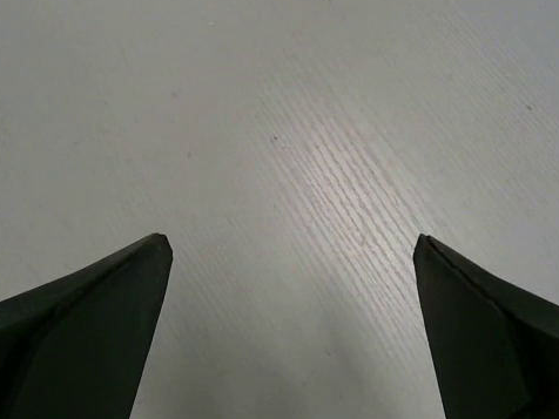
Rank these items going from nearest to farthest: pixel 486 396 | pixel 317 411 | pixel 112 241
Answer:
1. pixel 486 396
2. pixel 317 411
3. pixel 112 241

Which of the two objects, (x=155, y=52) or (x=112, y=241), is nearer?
(x=112, y=241)

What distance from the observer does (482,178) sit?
0.266 metres

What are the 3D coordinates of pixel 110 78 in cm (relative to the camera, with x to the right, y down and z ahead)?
(-10.8, -8.5, 29.9)

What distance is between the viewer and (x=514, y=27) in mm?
282

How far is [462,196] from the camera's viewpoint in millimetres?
266

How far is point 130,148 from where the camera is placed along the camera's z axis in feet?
0.949

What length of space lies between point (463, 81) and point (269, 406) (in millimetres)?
225

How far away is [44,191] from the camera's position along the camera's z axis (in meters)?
0.289

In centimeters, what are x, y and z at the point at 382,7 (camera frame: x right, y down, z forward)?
(6.7, -13.2, 29.2)

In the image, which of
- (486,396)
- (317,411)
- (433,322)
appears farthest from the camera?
(317,411)

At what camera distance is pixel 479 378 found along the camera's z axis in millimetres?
94

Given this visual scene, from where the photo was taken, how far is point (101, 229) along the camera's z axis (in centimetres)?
28.2

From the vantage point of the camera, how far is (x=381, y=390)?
251 millimetres

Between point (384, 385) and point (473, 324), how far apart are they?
170 millimetres

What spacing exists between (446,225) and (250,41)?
0.554 feet

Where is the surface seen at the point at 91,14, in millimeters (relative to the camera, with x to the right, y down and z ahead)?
(-125, -130, 309)

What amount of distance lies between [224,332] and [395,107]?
0.552 ft

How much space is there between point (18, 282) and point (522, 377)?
0.283 m

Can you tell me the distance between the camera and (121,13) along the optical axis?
0.308 metres

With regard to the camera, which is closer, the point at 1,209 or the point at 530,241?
the point at 530,241

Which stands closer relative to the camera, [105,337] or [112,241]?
[105,337]

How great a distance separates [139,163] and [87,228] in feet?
0.160
